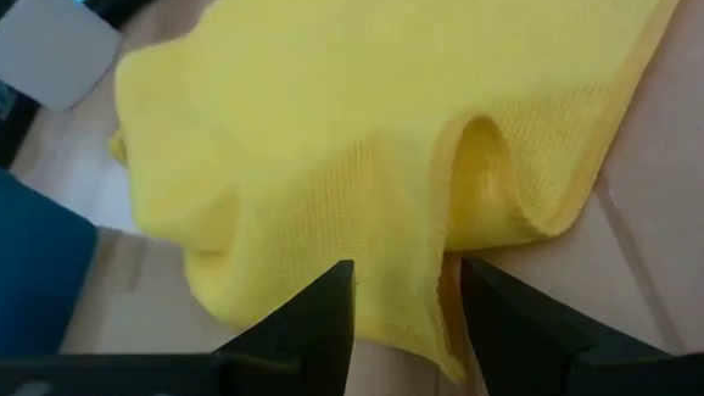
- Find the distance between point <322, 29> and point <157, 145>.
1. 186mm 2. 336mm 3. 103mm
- 3
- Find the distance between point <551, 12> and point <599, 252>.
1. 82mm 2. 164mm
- 1
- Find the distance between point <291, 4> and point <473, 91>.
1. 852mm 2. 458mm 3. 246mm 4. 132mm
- 4
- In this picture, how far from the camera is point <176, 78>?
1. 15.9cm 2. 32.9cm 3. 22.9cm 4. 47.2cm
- 3
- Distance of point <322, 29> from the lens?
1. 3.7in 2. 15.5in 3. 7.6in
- 3
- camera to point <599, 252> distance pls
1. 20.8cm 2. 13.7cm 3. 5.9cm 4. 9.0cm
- 4
